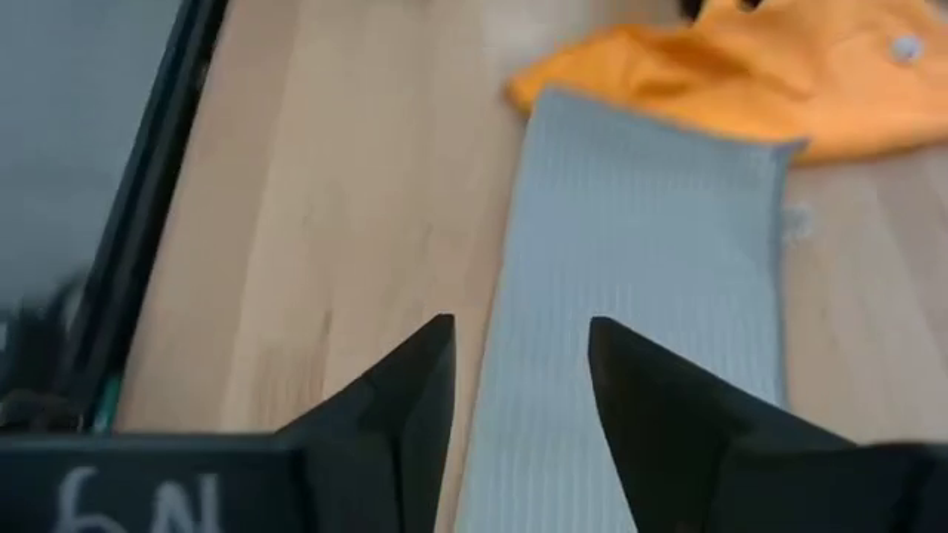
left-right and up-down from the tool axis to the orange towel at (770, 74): right: 20.7cm and up: 6.4cm
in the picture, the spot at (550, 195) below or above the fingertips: above
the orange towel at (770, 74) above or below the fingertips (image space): above
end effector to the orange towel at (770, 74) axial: 28.8cm
